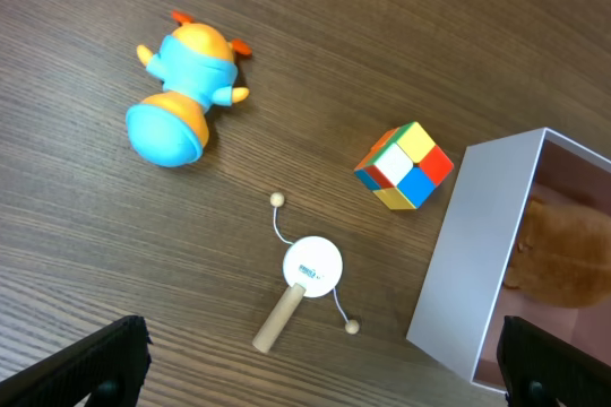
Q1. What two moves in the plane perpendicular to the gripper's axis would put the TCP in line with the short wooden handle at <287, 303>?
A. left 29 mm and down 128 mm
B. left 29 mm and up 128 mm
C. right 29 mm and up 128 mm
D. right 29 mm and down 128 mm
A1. A. left 29 mm and down 128 mm

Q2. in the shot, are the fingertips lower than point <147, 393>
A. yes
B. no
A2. B. no

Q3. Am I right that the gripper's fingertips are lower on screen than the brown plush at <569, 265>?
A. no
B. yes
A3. B. yes

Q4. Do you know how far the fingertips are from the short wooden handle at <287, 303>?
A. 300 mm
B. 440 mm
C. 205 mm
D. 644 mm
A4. C. 205 mm

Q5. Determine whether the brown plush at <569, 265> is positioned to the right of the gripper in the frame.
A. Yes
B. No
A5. A. Yes

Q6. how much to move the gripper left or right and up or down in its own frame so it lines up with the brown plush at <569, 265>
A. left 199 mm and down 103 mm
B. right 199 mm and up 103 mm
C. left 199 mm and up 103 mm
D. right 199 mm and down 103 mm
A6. D. right 199 mm and down 103 mm

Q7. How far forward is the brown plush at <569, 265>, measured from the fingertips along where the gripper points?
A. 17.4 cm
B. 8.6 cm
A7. A. 17.4 cm

